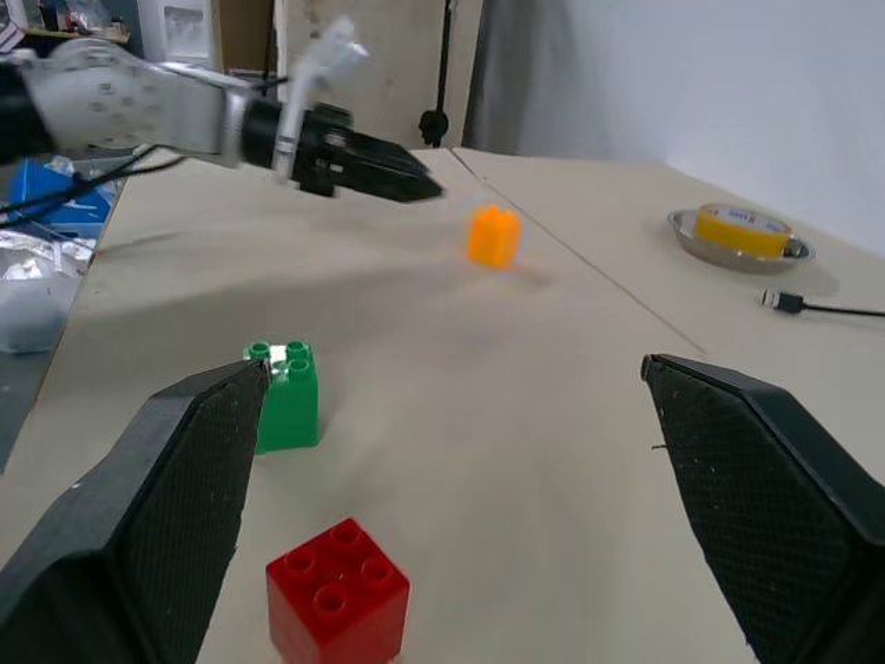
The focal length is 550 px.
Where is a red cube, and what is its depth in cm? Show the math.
Location: (336, 594)
Endpoints: (268, 591), (408, 591)
Size in pixels = 408 - 268 = 140 px
Real size ≈ 4.1 cm
Depth = focal length * real size / size in pixels = 550 * 4.1 / 140 = 16.1 cm
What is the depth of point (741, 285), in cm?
50.7
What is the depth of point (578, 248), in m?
0.533
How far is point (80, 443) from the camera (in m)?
0.243
